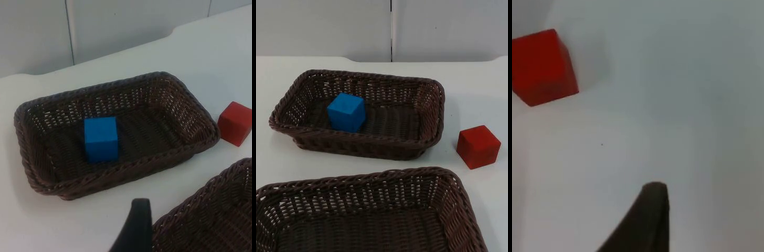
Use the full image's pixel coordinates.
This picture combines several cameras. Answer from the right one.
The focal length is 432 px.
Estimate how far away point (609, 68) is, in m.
0.438
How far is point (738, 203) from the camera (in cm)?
39.0
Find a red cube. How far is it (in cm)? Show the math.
Pixel: (538, 66)
Edge pixels: (530, 34), (549, 101)
Apparent span = √((549 - 530)² + (101 - 34)²) = 70 px
Actual span ≈ 6.5 cm
Depth = focal length · actual span / apparent span = 432 · 6.5 / 70 = 40.1 cm
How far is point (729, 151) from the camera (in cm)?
40.6
